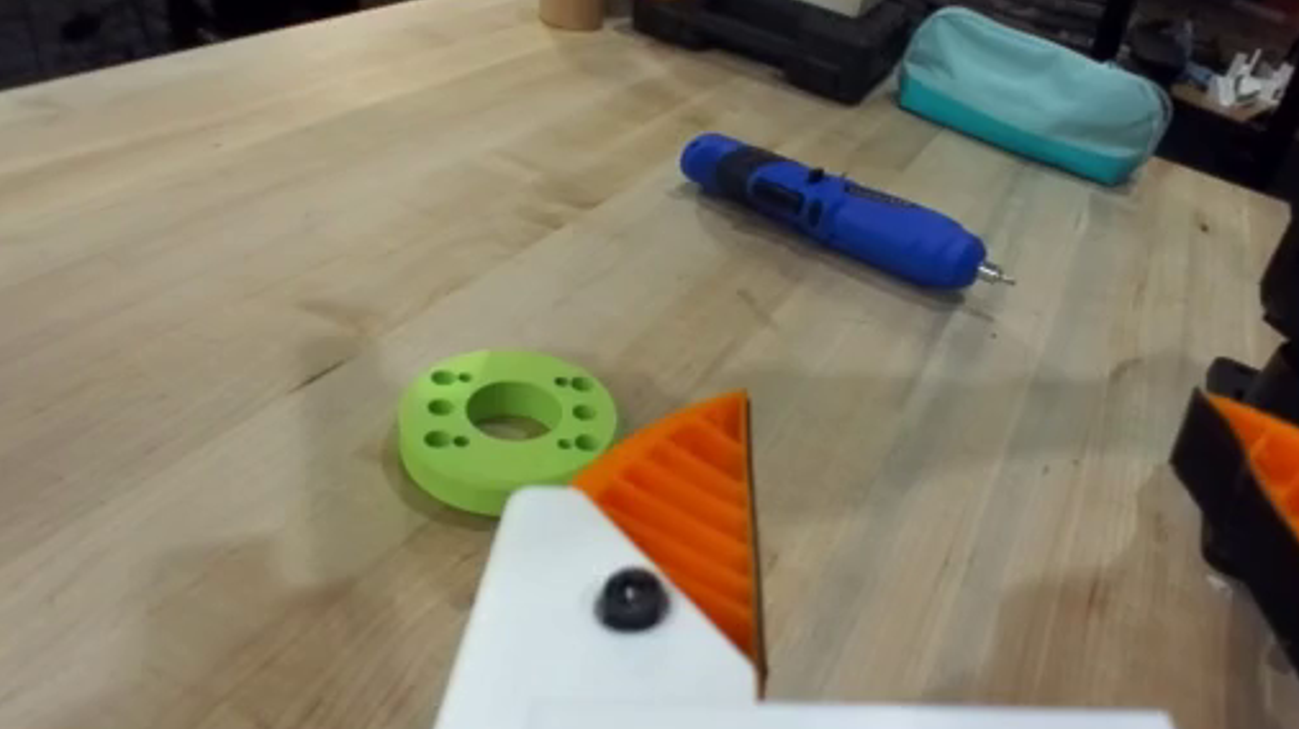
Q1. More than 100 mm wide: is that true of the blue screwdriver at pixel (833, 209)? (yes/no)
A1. No.

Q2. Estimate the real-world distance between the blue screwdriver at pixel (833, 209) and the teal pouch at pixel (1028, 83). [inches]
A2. ~13.3 in.

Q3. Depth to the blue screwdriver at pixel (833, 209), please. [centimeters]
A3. ~57.8 cm.

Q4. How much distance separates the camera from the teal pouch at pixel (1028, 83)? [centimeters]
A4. ~81.2 cm.

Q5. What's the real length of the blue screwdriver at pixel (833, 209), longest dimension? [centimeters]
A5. ~22.6 cm.

